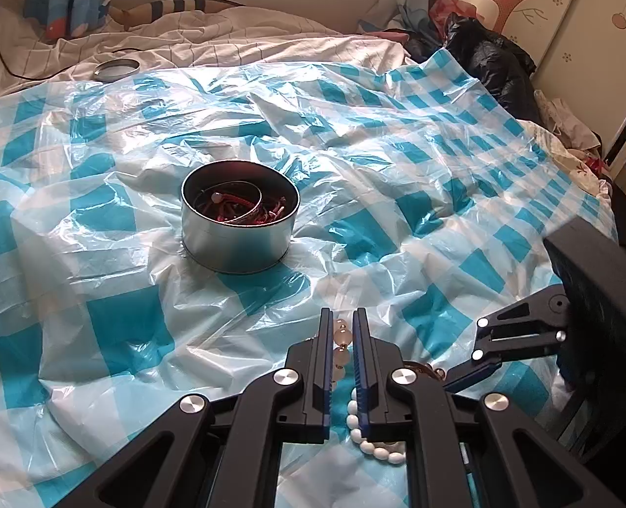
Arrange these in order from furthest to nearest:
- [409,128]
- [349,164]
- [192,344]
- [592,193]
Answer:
[592,193]
[409,128]
[349,164]
[192,344]

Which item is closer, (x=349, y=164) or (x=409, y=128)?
(x=349, y=164)

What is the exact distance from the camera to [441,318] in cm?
25.1

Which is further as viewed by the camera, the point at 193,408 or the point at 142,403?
the point at 142,403

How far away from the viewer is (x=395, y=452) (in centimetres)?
15.6

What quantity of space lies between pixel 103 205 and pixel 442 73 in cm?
97.3

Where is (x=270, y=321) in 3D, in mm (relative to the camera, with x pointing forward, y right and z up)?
(203, -29, -46)

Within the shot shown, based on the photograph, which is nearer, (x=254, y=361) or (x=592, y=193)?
(x=254, y=361)

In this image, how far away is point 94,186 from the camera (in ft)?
0.681

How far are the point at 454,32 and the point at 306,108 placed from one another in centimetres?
80.2

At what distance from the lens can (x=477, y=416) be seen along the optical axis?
0.064 meters

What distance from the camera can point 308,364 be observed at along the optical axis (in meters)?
0.089

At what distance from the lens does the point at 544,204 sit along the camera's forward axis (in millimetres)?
495

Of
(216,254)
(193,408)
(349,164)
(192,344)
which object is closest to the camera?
(193,408)

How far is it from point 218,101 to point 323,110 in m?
0.178

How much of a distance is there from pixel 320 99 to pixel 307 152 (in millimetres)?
217

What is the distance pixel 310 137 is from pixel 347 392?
341 millimetres

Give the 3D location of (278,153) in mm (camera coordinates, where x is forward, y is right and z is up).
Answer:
(354, -44, 122)

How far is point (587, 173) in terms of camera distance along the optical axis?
0.661 m

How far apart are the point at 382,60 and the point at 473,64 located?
335 millimetres

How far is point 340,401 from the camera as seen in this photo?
17.8cm

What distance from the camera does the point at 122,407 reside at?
13.2 centimetres

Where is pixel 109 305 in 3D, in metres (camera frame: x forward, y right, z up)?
(0.164, -0.133, -0.034)
